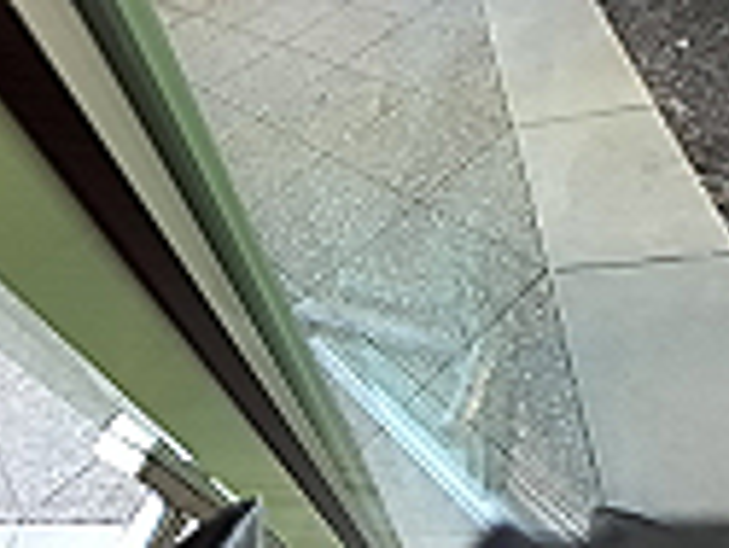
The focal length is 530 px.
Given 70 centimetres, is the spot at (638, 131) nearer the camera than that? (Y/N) N
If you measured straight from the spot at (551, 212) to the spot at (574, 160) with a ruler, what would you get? 17.9 centimetres
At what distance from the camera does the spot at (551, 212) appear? 136.3 centimetres
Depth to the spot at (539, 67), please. 166.0 centimetres
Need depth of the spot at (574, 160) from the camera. 142.1 centimetres
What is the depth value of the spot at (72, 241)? 17.5 centimetres
